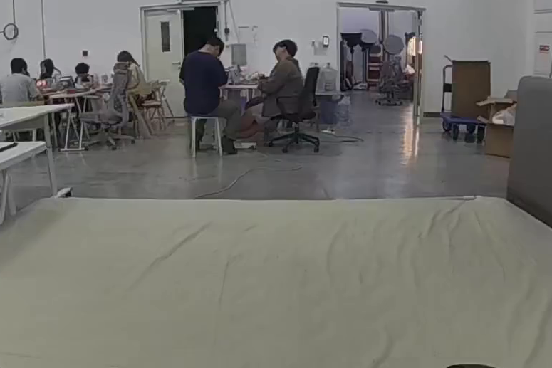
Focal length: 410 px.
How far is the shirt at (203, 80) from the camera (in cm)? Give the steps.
Actual size ≈ 68.6 cm
Edge pixels: (200, 50), (208, 113)
Apparent size = √((208 − 200)² + (113 − 50)²) = 64 px
Depth = focal length × actual size / apparent size = 410 × 68.6 / 64 = 439.5 cm
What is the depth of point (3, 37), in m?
6.999
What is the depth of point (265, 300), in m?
0.897
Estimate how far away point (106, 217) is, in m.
1.432
